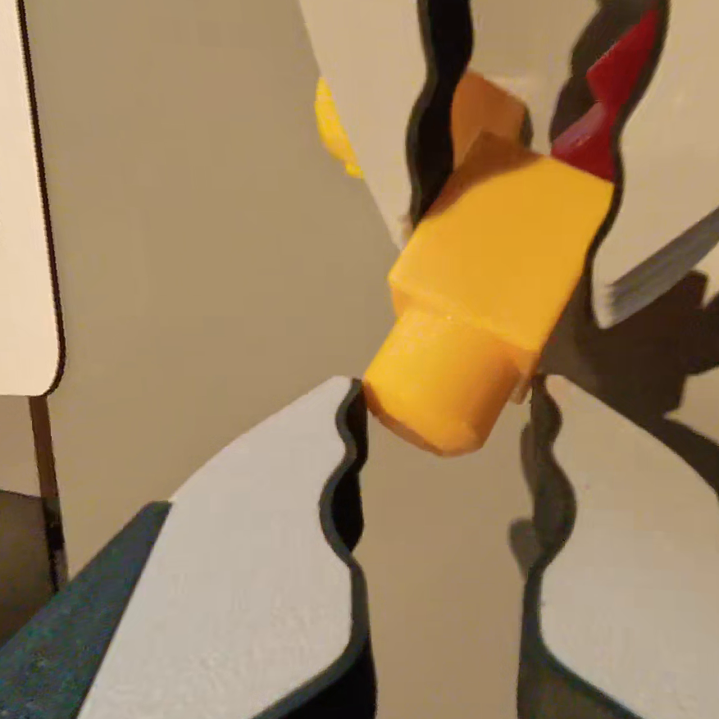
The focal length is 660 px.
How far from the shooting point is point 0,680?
71mm

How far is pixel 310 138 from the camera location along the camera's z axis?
0.834 ft

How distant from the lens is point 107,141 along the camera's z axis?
13.19 inches

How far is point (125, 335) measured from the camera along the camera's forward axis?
337 millimetres

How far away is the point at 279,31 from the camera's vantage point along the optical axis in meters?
0.26

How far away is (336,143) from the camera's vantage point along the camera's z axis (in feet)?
0.56

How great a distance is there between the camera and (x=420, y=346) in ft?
0.39

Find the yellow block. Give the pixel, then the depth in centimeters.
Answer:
(441, 389), 11.7 centimeters
